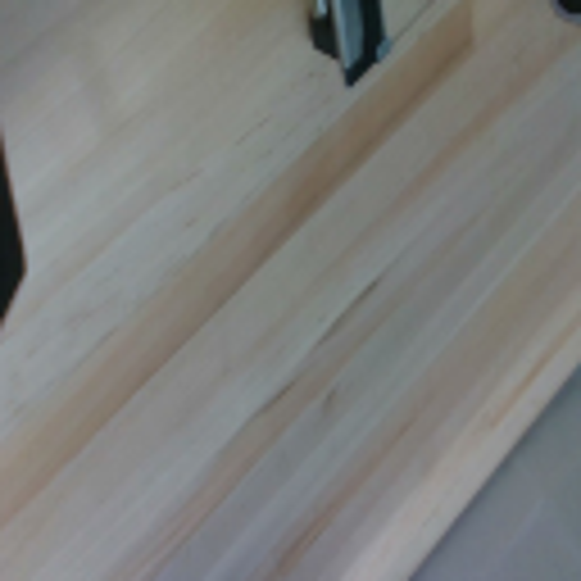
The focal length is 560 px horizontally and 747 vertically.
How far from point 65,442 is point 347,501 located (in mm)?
251

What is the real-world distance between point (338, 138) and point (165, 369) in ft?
0.493

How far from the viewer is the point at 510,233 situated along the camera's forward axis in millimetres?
484

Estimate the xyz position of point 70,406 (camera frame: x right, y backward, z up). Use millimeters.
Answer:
(-122, -312, -49)

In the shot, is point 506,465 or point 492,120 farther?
point 506,465

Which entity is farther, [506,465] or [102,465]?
[506,465]

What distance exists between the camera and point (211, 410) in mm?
368

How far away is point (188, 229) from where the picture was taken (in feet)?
1.030

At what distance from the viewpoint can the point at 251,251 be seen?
13.45 inches

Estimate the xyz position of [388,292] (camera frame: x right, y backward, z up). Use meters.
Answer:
(0.073, -0.422, -0.002)

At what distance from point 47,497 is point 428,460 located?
1.118 ft

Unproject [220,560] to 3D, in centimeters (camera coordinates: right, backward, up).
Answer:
(-5.3, -42.3, -15.3)

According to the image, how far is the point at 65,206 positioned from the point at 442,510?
0.448 meters

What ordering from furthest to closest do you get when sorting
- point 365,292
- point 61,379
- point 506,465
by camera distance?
point 506,465, point 365,292, point 61,379

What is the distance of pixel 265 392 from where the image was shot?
0.389 metres

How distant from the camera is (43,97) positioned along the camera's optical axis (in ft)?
0.831

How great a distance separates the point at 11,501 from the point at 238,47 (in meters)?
0.226

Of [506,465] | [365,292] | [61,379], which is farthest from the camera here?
[506,465]

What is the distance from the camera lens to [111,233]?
29.0 cm

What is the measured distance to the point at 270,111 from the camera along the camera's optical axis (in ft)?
1.043

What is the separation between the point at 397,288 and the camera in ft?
1.397

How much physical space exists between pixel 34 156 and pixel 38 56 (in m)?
0.034
